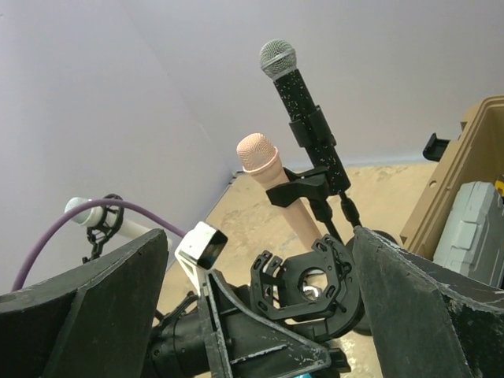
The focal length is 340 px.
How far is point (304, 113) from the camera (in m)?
0.47
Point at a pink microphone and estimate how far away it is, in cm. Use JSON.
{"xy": [257, 151], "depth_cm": 40.7}
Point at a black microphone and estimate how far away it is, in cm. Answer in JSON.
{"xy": [309, 125], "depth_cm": 46.5}
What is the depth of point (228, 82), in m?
0.95
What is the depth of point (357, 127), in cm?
85.2
